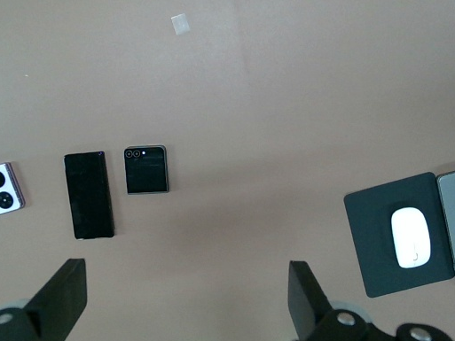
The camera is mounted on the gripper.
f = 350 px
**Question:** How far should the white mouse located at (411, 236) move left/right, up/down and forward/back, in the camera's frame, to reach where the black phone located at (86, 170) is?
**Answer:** 571 mm to the left, 116 mm up, 6 mm forward

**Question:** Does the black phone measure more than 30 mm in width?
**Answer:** Yes

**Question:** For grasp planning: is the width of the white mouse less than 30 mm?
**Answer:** No

